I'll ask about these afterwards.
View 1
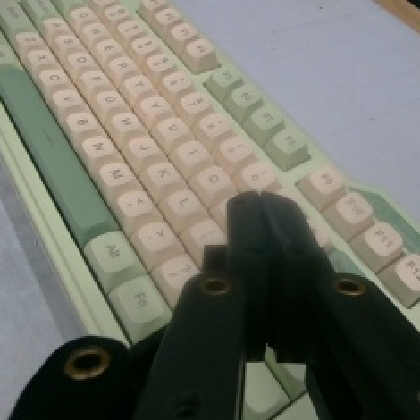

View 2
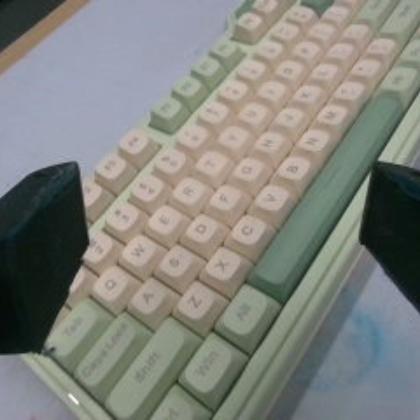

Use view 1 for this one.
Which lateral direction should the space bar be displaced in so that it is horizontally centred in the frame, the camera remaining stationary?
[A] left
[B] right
B
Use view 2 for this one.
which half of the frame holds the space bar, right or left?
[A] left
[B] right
B
